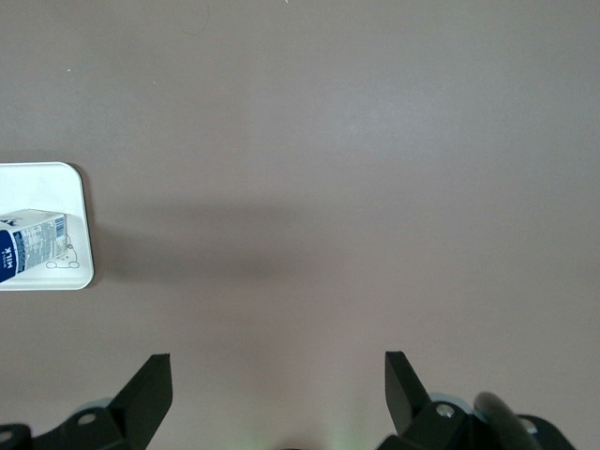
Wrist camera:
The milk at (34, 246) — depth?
54.6 cm.
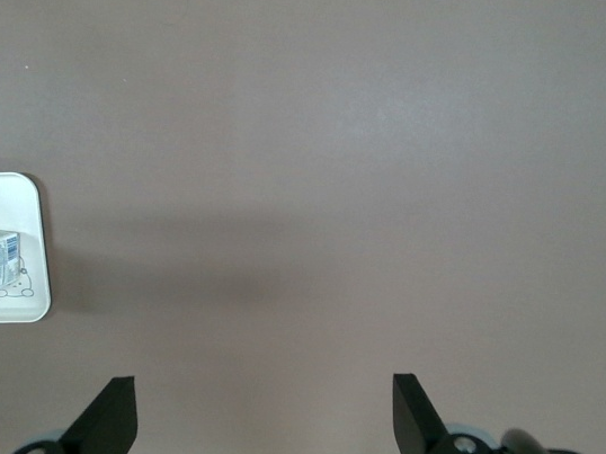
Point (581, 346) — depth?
62.0 cm.
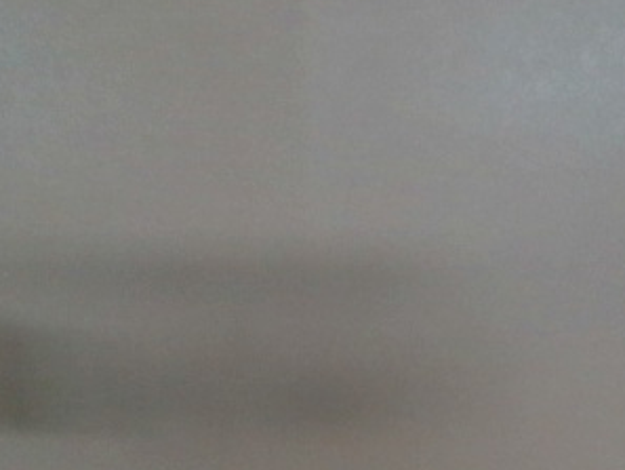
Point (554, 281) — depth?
57.7 cm.
